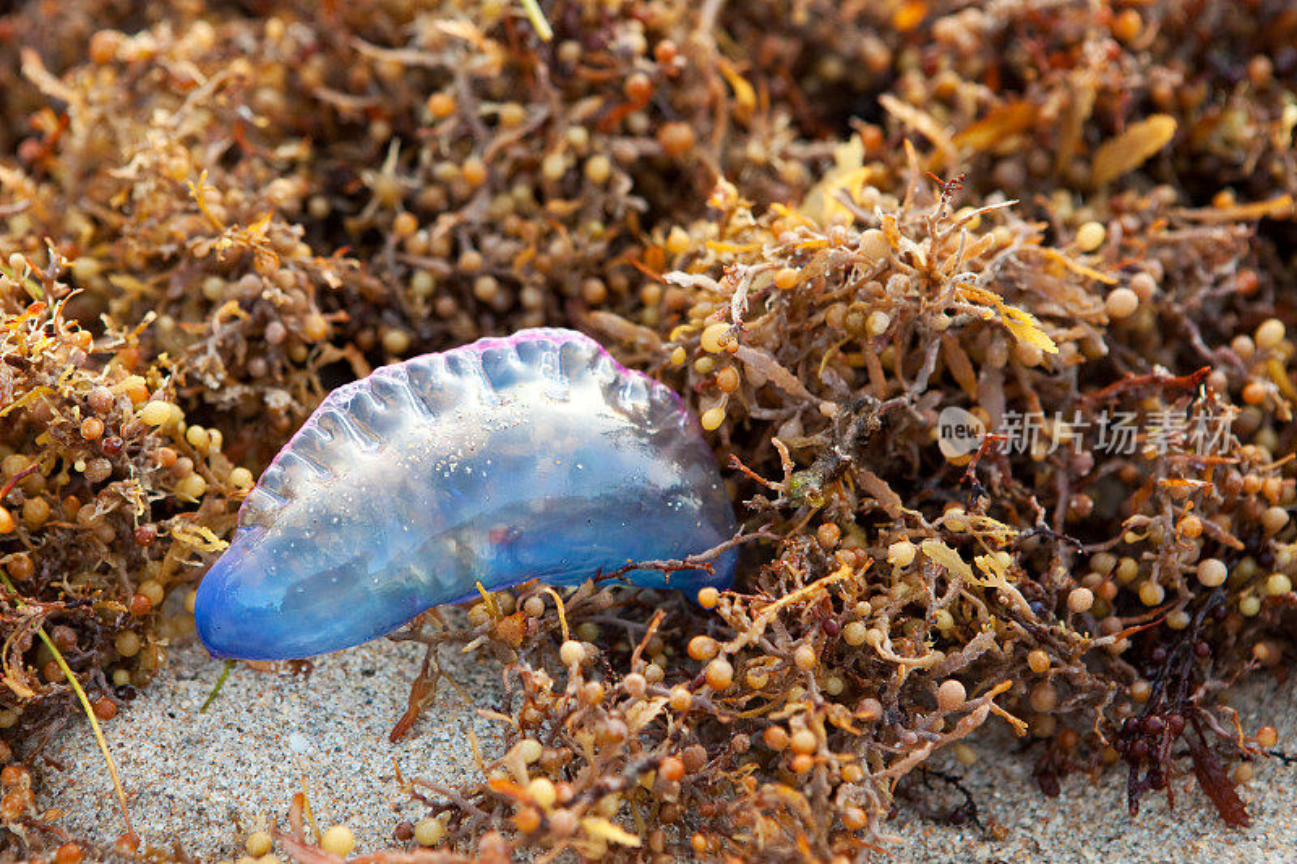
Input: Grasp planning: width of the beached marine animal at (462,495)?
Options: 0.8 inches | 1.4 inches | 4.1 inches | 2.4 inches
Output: 1.4 inches
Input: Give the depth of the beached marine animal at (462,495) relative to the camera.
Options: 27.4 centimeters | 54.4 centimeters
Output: 27.4 centimeters
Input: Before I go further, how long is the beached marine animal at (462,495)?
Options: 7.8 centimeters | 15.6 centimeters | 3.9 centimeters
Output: 7.8 centimeters
